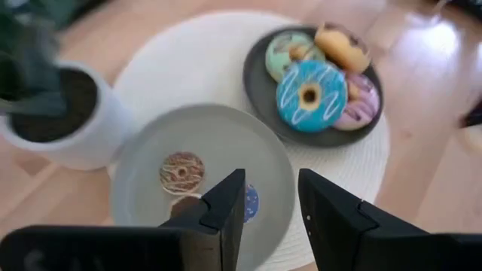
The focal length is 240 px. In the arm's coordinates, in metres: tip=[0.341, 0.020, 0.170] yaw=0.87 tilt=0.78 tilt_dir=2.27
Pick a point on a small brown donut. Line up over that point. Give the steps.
Small brown donut: pixel (181, 172)
Where the gripper would land: (226, 219)
Gap right in the picture ≈ -0.052 m
Gap up in the picture ≈ 0.048 m
Picture right, in the arm's axes = (cos(yaw), sin(yaw)) = (cos(0.87), sin(0.87)) = (0.645, 0.764)
Picture up, in the arm's axes = (-sin(yaw), cos(yaw)) = (-0.764, 0.645)
Move = gap right · picture right + gap up · picture up = -0.052 · (0.645, 0.764) + 0.048 · (-0.764, 0.645) = (-0.070, -0.009) m
Target = tip + move = (0.341, 0.020) + (-0.070, -0.009) = (0.271, 0.011) m
Length of the move = √((-0.070)² + (-0.009)²) = 0.071 m
Lined up already (within 0.02 m)? 0.071 ≥ 0.02, so no
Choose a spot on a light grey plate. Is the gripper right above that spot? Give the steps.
Light grey plate: pixel (227, 135)
Where the gripper would land: (226, 219)
Gap right in the picture ≈ -0.002 m
Gap up in the picture ≈ 0.100 m
Picture right, in the arm's axes = (cos(yaw), sin(yaw)) = (cos(0.87), sin(0.87)) = (0.645, 0.764)
Picture up, in the arm's axes = (-sin(yaw), cos(yaw)) = (-0.764, 0.645)
Move = gap right · picture right + gap up · picture up = -0.002 · (0.645, 0.764) + 0.100 · (-0.764, 0.645) = (-0.078, 0.063) m
Target = tip + move = (0.341, 0.020) + (-0.078, 0.063) = (0.263, 0.083) m
Length of the move = √((-0.078)² + 0.063²) = 0.100 m
Lined up (within 0.02 m)? 0.100 ≥ 0.02, so no
